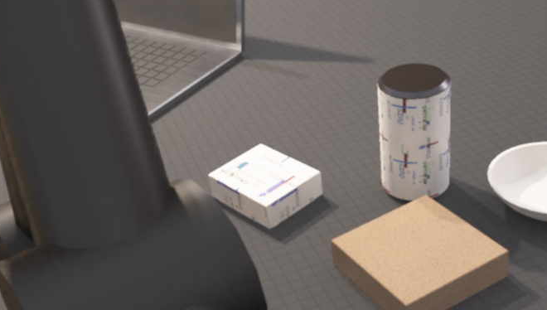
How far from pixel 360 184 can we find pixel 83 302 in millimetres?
529

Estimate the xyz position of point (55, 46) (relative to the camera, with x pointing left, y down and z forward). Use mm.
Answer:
(93, -46, 333)

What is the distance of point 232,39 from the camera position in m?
1.09

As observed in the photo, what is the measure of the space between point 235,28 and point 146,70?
13.6 cm

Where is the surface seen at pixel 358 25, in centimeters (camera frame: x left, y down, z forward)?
(-12.3, -18.8, 114.6)

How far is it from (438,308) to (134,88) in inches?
14.92

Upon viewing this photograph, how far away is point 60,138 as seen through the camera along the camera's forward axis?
329 millimetres

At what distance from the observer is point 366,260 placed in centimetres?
66.6

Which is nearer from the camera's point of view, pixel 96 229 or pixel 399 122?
pixel 96 229

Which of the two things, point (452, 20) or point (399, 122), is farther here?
point (452, 20)

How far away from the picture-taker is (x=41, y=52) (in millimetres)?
332

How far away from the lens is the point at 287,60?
1.07 m

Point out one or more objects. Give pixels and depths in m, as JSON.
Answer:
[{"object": "can", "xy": [414, 131], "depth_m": 0.727}, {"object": "box", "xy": [419, 260], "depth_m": 0.659}]

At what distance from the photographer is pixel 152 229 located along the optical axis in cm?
33.4

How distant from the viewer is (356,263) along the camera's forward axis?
667mm

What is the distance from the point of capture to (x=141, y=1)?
46.32 inches

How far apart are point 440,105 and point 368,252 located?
153 mm

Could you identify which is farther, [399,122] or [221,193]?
[221,193]
